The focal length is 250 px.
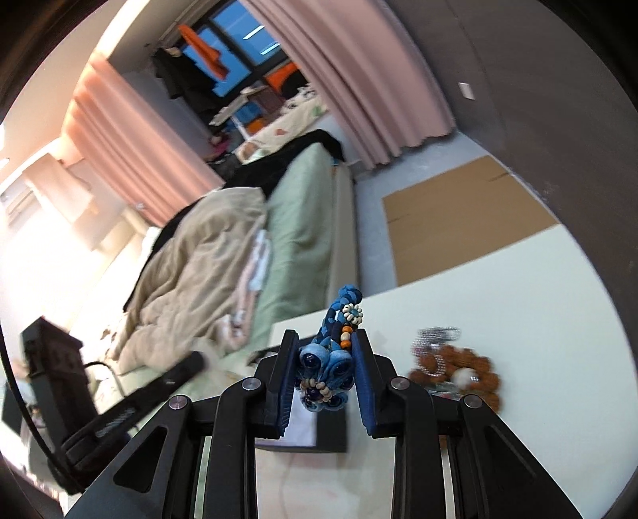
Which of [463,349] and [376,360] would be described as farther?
[463,349]

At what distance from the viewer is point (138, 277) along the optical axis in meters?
0.761

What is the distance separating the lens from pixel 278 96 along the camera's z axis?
6.035 feet

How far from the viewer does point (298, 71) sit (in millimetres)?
1252

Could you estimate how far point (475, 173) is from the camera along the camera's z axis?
95.4 cm

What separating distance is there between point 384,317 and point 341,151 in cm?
121.7

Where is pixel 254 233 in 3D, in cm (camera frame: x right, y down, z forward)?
(-18.2, -11.0, 63.1)

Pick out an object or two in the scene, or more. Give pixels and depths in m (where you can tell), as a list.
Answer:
- black-rimmed jewelry box (311, 437): 0.172 m
- white table (538, 379)
- blue braided necklace (328, 369)

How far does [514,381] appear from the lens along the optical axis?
0.146 metres

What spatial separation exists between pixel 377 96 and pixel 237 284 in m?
1.346

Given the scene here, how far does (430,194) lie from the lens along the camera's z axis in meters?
1.070

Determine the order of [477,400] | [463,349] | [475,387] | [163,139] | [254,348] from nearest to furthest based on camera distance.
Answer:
[477,400], [475,387], [463,349], [254,348], [163,139]

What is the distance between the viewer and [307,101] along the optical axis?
1.296 meters

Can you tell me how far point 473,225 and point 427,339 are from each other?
790mm

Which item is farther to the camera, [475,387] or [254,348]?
[254,348]

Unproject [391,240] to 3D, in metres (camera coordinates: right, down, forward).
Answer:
(0.300, -0.149, 1.035)

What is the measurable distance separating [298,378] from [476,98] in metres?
1.282

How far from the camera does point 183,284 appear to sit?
58.9 centimetres
